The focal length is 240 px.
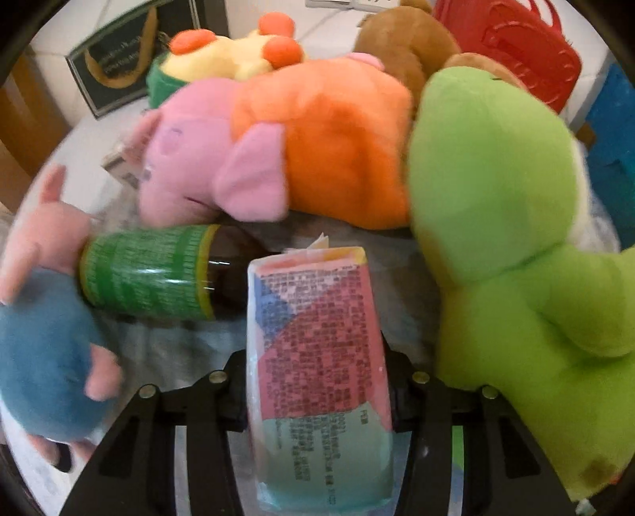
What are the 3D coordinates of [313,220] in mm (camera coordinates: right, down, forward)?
(-2, -32, 162)

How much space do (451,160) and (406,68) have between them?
0.10 meters

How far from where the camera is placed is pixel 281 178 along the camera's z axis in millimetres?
112

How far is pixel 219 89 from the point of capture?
11.6 centimetres

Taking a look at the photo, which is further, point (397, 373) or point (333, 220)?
point (333, 220)

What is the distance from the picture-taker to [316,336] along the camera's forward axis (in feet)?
0.22

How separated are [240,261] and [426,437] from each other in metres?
0.10

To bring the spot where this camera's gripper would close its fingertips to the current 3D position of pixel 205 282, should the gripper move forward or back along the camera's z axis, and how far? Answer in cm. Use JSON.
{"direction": "back", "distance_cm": 2.8}

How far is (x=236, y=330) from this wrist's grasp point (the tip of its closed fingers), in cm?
4.6

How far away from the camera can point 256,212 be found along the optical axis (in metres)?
0.12

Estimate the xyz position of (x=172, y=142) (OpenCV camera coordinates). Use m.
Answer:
(-0.089, -0.077, 0.116)

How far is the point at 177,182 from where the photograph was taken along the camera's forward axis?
122 millimetres

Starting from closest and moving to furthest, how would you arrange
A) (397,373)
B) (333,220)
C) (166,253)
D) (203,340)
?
(397,373) → (166,253) → (203,340) → (333,220)

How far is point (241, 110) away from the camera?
10.7 centimetres

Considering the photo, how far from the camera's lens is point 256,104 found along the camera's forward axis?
104mm

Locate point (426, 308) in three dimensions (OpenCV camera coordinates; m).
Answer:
(0.069, 0.025, 0.140)

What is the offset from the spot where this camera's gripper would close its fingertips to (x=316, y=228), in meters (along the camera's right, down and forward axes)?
(0.000, -0.061, 0.030)

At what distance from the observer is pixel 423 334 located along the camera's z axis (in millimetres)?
134

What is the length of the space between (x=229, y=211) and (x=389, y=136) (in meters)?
0.09

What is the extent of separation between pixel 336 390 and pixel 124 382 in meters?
0.15

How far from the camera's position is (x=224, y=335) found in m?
0.13

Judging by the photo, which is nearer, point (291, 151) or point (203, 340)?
point (291, 151)

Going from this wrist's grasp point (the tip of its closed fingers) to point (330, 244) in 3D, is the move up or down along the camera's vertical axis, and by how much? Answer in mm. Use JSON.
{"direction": "up", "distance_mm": 50}

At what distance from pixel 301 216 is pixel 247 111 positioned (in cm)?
7.9

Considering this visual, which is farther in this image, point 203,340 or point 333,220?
point 333,220

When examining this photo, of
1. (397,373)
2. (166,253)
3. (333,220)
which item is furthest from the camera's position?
(333,220)
